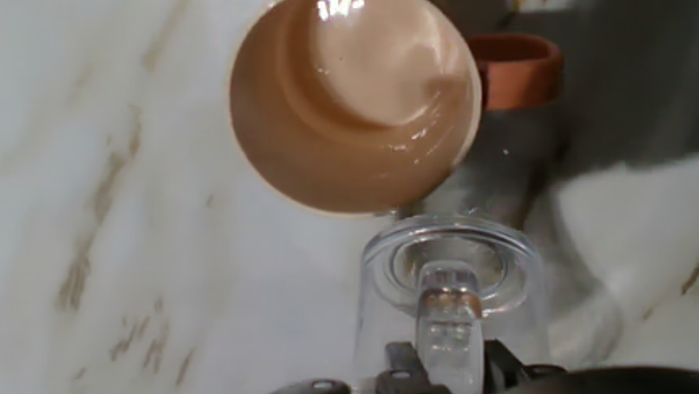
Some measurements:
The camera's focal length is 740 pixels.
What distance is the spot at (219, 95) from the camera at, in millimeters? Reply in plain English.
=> Seen from the camera, the spot at (219, 95) lies at a depth of 350 mm.
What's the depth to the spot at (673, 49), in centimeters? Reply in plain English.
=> In this image, the depth of the spot at (673, 49) is roughly 32.1 cm.
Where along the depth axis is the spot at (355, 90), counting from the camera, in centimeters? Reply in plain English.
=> The distance from the camera to the spot at (355, 90) is 33.2 cm.
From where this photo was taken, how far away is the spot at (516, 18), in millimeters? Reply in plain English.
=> Along the camera's viewing axis, the spot at (516, 18) is 323 mm out.
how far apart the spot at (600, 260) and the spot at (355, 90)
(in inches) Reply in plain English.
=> In the real scene, the spot at (600, 260) and the spot at (355, 90) are separated by 5.7 in, point to point.
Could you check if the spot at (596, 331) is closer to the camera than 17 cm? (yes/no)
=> no
